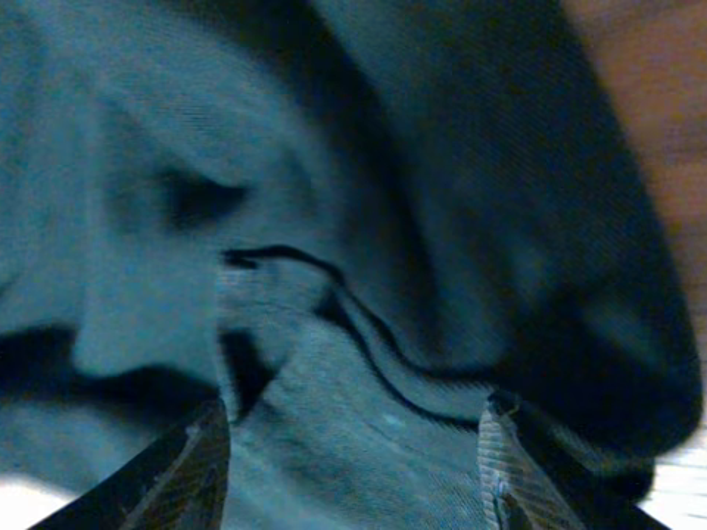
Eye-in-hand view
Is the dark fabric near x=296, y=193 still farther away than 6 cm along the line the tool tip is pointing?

no

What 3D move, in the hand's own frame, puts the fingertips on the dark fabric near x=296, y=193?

0.6 in to the left / 1.5 in up / 1.7 in forward

